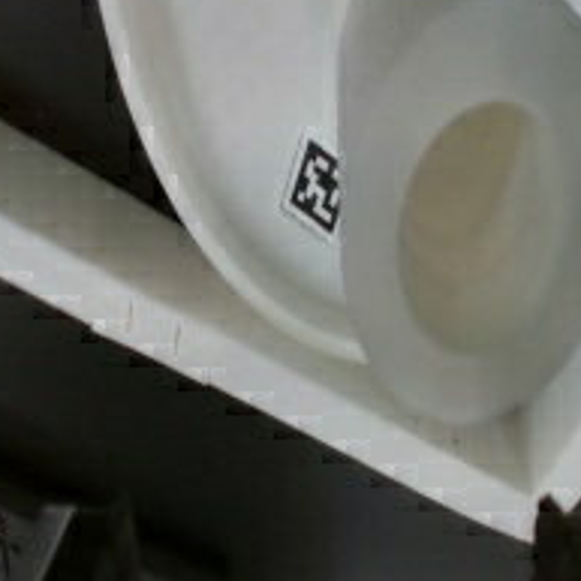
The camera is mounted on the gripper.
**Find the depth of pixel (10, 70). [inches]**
About 7.8 inches

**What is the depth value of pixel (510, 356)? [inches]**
About 3.2 inches

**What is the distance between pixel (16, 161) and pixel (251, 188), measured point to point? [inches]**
About 3.9 inches

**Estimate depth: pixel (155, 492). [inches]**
About 12.1 inches

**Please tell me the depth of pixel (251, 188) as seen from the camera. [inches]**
About 7.8 inches

